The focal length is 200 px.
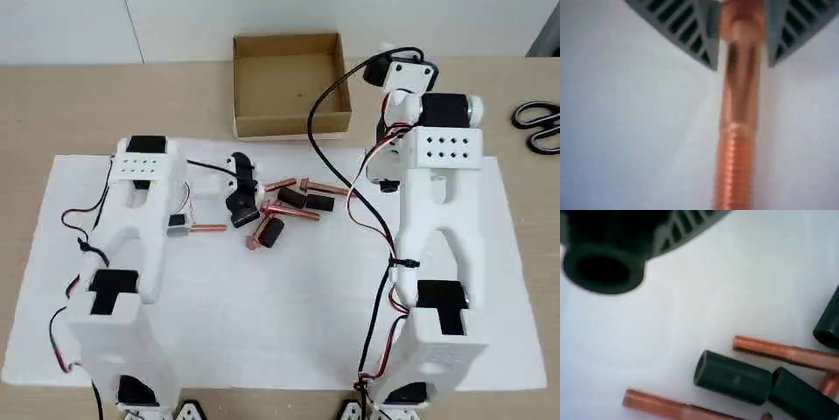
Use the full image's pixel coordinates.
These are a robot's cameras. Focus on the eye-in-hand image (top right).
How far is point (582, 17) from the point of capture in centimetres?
11.0

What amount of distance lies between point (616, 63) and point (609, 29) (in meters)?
0.020

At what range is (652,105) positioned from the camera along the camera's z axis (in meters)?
0.137

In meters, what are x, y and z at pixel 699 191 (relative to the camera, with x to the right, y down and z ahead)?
(0.000, 0.076, 0.175)

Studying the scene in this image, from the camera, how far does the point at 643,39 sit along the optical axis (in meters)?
0.119

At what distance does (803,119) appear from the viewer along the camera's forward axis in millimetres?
153

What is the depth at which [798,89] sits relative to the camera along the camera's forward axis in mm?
142

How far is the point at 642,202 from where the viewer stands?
0.174 m

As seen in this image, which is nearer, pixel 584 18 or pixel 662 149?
pixel 584 18

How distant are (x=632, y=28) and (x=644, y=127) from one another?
67 millimetres

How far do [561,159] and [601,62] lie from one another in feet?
0.278

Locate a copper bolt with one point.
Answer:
(738, 132)

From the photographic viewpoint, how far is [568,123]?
138mm

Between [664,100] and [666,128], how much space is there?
2.2 cm

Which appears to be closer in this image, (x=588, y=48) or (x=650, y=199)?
(x=588, y=48)

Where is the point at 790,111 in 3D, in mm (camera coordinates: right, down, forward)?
(68, 4, 149)

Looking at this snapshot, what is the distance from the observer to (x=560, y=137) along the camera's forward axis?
14.2cm
